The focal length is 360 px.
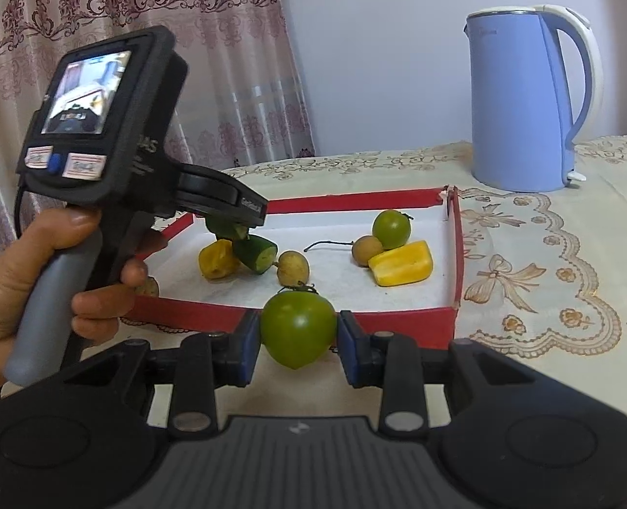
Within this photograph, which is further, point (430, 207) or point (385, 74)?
point (385, 74)

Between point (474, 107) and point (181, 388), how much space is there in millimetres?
487

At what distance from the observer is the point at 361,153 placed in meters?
0.683

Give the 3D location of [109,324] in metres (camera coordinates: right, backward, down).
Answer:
(-0.111, -0.175, 0.040)

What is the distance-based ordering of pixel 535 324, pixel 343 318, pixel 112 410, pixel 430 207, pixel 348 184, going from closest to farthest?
pixel 112 410
pixel 343 318
pixel 535 324
pixel 430 207
pixel 348 184

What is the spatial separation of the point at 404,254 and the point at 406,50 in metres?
1.078

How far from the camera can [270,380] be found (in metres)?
0.220

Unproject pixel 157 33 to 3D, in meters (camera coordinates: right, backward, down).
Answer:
(-0.070, -0.131, -0.099)

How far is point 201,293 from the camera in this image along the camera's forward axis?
32.7 centimetres

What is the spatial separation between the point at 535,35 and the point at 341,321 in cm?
41.3

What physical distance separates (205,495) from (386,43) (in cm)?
132.4

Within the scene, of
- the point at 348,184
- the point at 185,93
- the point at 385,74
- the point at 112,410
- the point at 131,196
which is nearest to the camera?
the point at 112,410

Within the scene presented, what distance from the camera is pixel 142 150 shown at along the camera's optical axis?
14.6cm

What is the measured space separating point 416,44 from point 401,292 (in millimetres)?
1089

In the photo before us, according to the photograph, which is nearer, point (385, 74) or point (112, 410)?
point (112, 410)

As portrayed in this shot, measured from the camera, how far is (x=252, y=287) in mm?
320

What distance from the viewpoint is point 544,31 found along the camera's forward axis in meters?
0.301

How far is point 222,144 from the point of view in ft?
4.012

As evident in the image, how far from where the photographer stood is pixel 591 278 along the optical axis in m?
0.229

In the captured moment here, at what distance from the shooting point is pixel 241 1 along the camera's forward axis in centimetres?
111.2

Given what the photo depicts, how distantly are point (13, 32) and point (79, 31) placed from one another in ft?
0.731

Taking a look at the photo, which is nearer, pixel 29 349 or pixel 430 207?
pixel 29 349

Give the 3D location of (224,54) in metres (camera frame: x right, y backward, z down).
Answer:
(-0.322, -1.163, -0.734)
